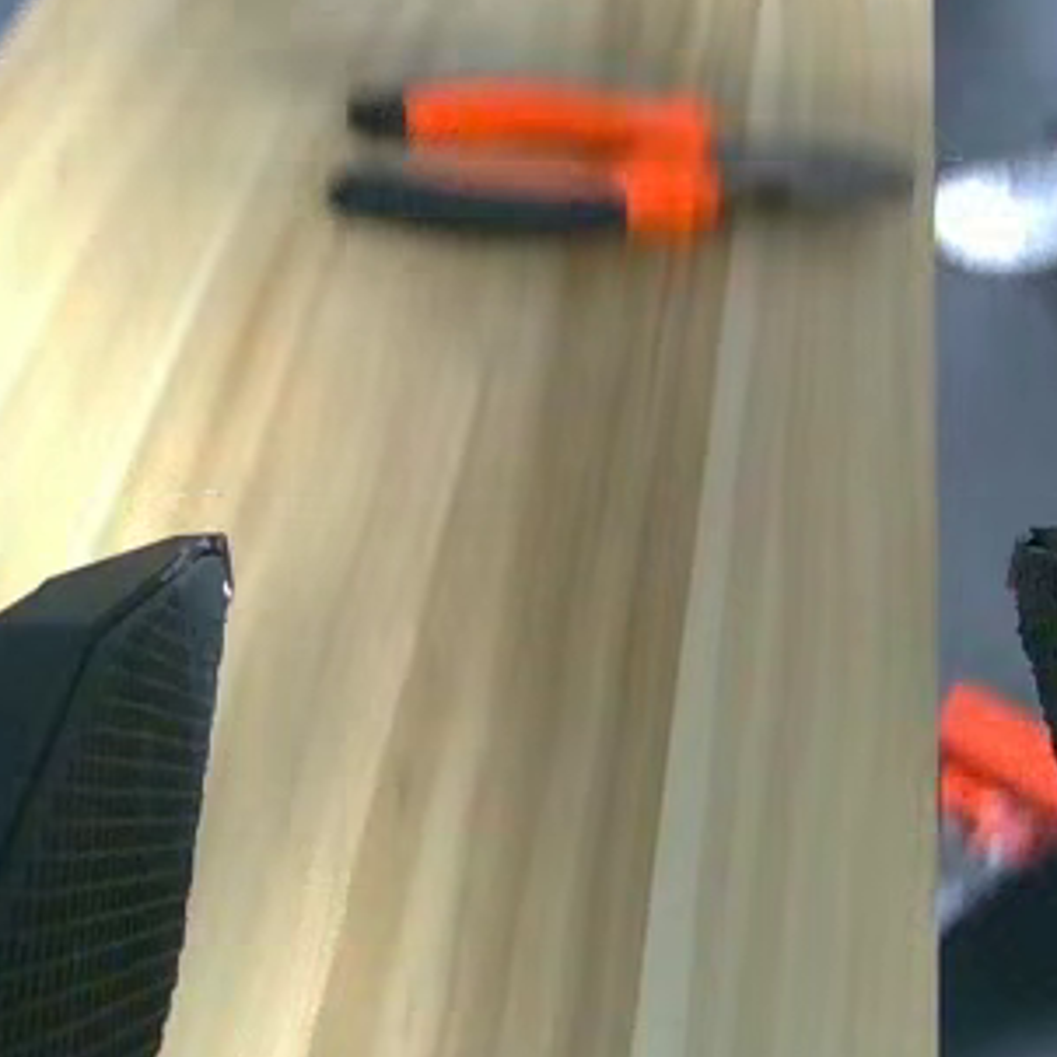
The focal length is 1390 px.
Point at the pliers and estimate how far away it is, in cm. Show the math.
Pixel: (642, 169)
Opposite edges: (406, 151), (910, 181)
Apparent size = sqrt((910 - 406)**2 + (181 - 151)**2) = 505 px
Actual size ~ 13.9 cm
Distance = focal length * actual size / apparent size = 1390 * 13.9 / 505 = 38.3 cm
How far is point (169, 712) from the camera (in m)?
0.090
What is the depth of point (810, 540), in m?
0.306
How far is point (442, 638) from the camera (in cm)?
29.1
